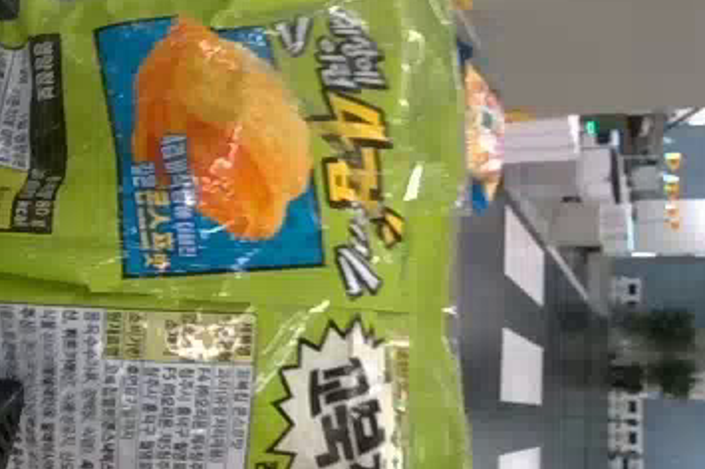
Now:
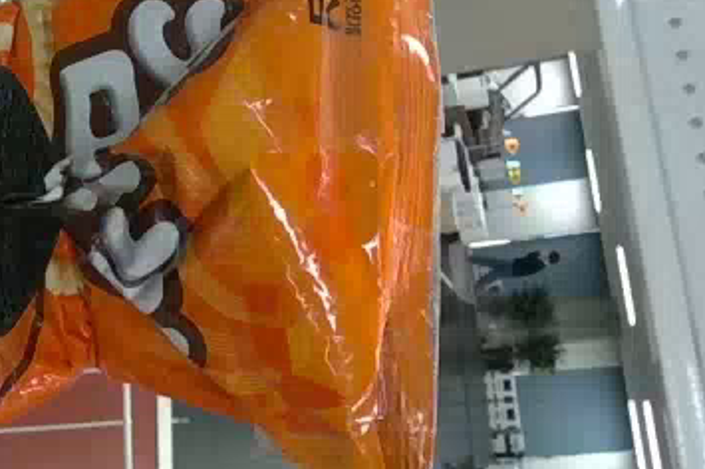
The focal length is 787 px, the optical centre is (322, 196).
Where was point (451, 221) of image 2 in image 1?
[594, 234]
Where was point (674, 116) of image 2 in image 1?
out of view
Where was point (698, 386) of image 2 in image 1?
out of view
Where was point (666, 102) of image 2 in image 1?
out of view
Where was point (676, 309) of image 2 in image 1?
out of view
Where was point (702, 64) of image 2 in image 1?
out of view
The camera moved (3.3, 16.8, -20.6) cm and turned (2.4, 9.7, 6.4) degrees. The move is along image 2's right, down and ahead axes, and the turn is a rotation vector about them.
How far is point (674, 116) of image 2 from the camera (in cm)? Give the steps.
Match in image 1: out of view, so can't triangulate
Estimated depth: about 33.9 cm
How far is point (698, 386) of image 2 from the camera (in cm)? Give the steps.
Match in image 1: out of view, so can't triangulate
Estimated depth: about 31.1 cm
